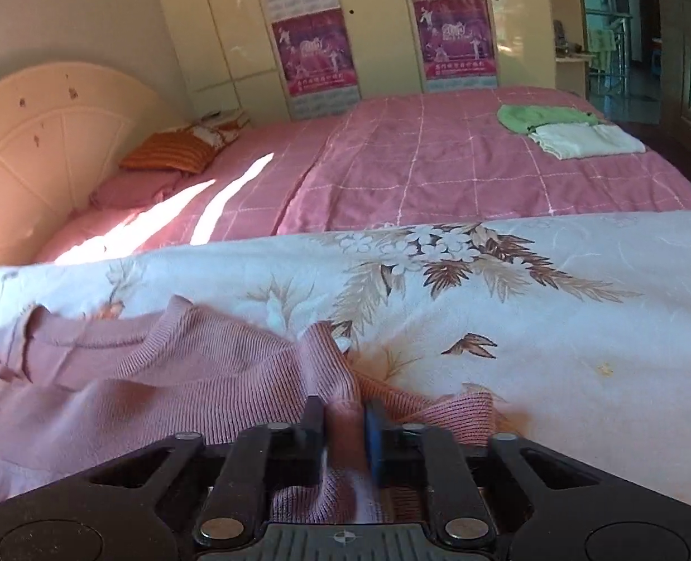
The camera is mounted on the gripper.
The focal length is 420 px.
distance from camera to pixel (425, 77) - 6.6ft
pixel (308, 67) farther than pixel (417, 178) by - 3.7ft
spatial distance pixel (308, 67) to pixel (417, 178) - 5.0ft
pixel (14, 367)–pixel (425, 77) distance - 7.3ft
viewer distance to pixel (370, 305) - 0.7ft
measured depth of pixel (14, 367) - 0.8ft
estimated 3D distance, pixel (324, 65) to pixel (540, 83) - 3.8ft
